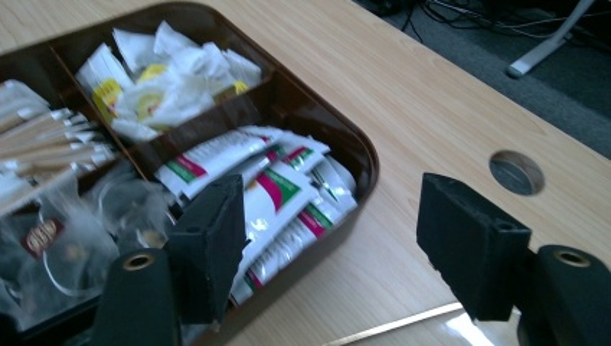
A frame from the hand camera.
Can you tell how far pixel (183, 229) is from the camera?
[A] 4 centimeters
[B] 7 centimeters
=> B
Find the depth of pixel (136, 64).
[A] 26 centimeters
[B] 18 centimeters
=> A
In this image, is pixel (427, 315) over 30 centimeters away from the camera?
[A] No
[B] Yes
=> A
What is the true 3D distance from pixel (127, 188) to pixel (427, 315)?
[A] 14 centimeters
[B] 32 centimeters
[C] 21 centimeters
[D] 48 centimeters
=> C
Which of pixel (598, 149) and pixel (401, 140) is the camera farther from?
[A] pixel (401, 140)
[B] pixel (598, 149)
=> B
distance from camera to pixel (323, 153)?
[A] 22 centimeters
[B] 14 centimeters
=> A
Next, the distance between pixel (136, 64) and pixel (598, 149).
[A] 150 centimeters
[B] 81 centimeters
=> A
